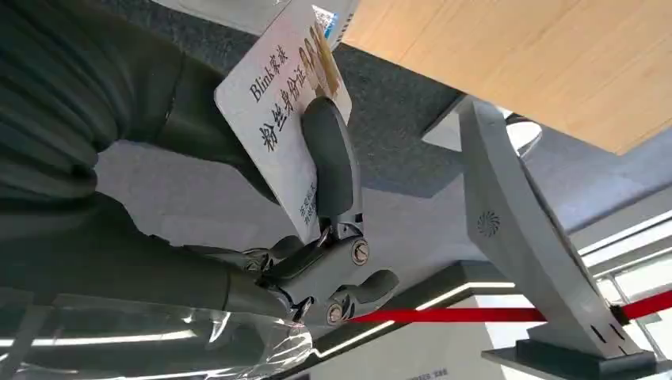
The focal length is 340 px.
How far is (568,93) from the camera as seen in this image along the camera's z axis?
0.350m

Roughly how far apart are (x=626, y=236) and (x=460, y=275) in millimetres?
1401

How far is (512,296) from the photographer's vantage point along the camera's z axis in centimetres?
314.9

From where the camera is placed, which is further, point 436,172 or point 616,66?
point 436,172

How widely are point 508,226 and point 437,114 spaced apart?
1.844 feet

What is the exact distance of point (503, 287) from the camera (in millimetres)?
3176

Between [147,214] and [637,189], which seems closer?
[147,214]

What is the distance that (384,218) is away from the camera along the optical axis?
217.1 cm

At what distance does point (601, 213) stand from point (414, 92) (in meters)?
2.463

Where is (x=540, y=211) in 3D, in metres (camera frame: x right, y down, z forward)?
(0.736, 0.070, 1.228)

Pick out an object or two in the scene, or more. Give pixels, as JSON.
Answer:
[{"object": "card", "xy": [277, 119]}]

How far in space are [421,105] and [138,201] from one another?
1.346 metres

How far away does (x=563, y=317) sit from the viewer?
3.106ft

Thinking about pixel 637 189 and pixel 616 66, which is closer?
pixel 616 66

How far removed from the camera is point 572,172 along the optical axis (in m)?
2.140

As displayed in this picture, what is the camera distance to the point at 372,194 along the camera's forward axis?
1900 mm

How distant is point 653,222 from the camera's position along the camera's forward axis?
2.697 meters

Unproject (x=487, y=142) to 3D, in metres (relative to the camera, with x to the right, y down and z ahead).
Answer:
(0.569, -0.187, 1.288)
